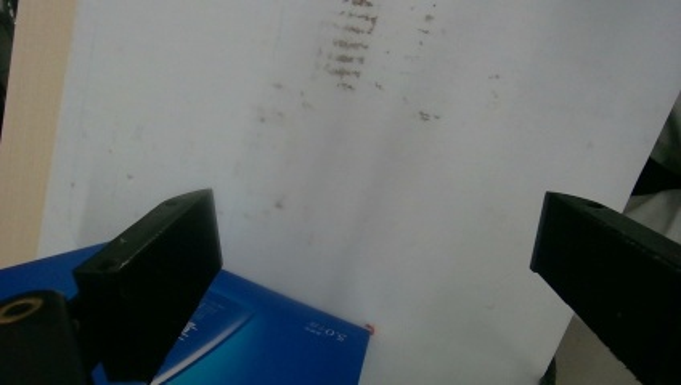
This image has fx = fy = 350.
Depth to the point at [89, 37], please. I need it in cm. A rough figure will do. about 33 centimetres
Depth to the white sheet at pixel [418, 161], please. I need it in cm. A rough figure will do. about 28 centimetres
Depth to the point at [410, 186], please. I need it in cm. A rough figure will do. about 29 centimetres
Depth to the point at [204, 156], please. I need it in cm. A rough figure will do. about 32 centimetres
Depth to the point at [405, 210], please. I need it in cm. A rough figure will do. about 29 centimetres
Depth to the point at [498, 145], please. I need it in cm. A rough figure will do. about 27 centimetres
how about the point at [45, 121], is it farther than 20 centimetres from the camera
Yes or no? yes
